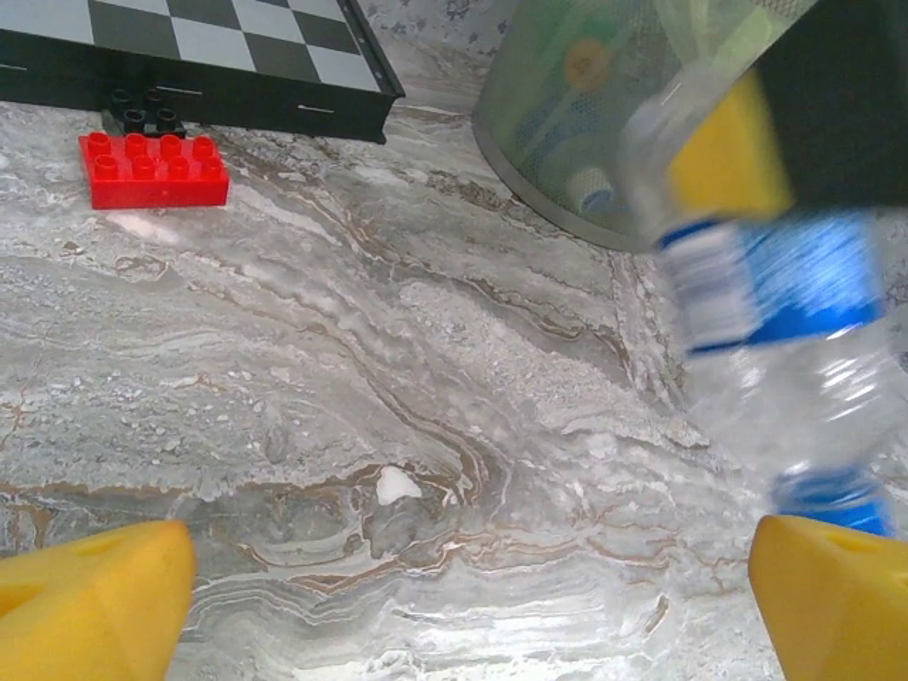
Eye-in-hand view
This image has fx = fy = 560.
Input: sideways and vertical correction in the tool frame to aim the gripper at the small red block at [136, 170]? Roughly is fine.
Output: The in-plane displacement from the gripper axis to the small red block at [136, 170] amounts to 16cm left and 3cm up.
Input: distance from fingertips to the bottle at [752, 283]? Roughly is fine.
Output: The distance from the fingertips to the bottle at [752, 283] is 11cm.
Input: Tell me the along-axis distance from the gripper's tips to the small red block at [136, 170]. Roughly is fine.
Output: Ignoring sideways offset, the small red block at [136, 170] is ahead of the fingertips along the gripper's pointing direction by 21cm.
